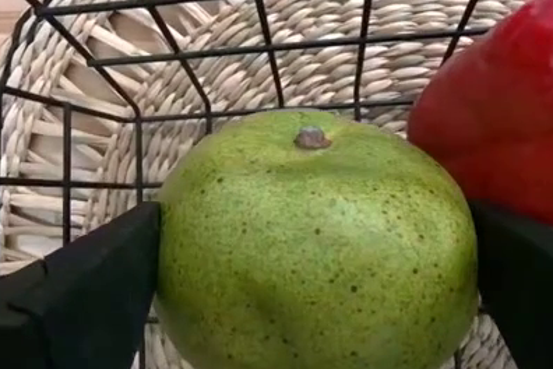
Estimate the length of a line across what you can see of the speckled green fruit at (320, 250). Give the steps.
Actual span ≈ 6.4 cm
Edges: (159, 250), (476, 250)
Span in the image = 476 - 159 = 317 px
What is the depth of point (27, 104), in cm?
19.4
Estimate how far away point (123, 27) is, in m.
0.194
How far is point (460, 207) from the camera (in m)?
0.093
